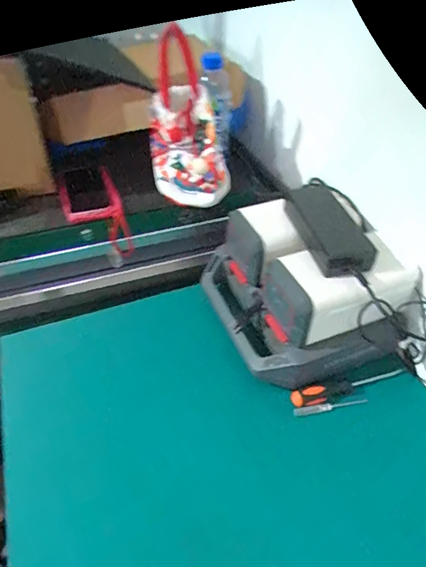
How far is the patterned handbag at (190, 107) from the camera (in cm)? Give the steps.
Edges: (169, 22), (210, 207)
True size across the view ≈ 33.9 cm
Size in pixels = √((210 - 169)² + (207 - 22)²) = 189 px
Focal length ≈ 420 px
Distance from the camera = focal length × true size / size in pixels = 420 × 33.9 / 189 = 75.3 cm
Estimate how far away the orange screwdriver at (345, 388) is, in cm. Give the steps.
Edges: (290, 400), (403, 371)
True size across the view ≈ 17.6 cm
Size in pixels = √((403 - 290)² + (400 - 371)²) = 117 px
Distance from the camera = focal length × true size / size in pixels = 420 × 17.6 / 117 = 63.2 cm
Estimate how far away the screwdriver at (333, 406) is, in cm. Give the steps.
Edges: (293, 413), (367, 401)
True size across the view ≈ 11.0 cm
Size in pixels = √((367 - 293)² + (413 - 401)²) = 75 px
Distance from the camera = focal length × true size / size in pixels = 420 × 11.0 / 75 = 61.6 cm
